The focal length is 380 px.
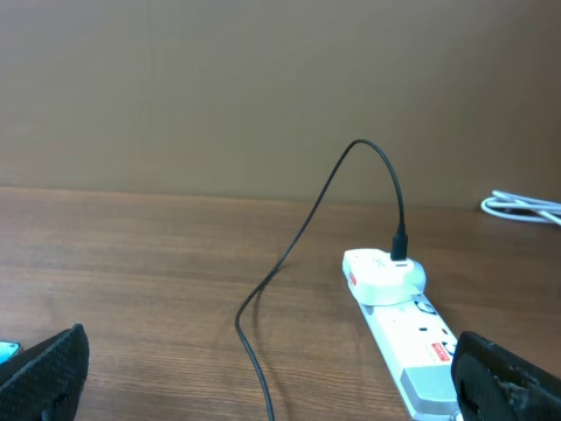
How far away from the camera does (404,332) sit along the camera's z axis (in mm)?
333

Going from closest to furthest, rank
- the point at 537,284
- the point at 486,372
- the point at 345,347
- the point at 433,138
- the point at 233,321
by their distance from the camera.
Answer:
1. the point at 486,372
2. the point at 345,347
3. the point at 233,321
4. the point at 537,284
5. the point at 433,138

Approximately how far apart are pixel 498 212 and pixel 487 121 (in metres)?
0.15

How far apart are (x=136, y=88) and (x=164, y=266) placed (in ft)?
0.98

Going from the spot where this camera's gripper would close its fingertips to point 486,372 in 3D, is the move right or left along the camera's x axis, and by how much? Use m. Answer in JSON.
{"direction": "right", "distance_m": 0.047}

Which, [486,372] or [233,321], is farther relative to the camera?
[233,321]

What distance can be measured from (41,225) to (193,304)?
0.31 m

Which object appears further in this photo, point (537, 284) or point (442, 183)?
point (442, 183)

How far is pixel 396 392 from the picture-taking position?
12.09 inches

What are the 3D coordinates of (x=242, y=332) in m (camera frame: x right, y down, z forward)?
(-0.036, 0.116, 0.361)

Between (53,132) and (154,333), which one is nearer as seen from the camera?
(154,333)

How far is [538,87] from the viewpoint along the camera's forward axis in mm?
560

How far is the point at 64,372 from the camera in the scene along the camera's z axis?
0.273 feet

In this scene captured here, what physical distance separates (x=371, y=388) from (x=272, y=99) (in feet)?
1.40

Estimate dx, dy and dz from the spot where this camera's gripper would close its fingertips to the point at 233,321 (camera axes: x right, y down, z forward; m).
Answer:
(-0.044, 0.075, 0.280)

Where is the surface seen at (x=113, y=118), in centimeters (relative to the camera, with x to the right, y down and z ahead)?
(-27.1, -14.9, 60.8)

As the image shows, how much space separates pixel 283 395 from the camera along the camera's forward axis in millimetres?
300

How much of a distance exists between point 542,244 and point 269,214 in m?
0.39

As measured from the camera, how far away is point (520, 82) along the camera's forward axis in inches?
21.95

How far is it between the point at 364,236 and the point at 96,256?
0.36 meters

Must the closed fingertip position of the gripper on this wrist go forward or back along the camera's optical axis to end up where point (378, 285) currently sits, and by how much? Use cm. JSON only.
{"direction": "forward", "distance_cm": 26.1}

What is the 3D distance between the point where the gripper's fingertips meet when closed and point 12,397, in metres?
0.05

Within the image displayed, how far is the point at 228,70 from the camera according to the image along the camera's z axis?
1.862 feet

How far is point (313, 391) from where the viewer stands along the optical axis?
30.5cm

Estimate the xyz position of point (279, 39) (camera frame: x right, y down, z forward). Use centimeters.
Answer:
(-0.1, -24.7, 54.5)

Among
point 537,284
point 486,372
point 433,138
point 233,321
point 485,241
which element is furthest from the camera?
point 433,138

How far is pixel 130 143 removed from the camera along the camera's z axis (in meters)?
0.62
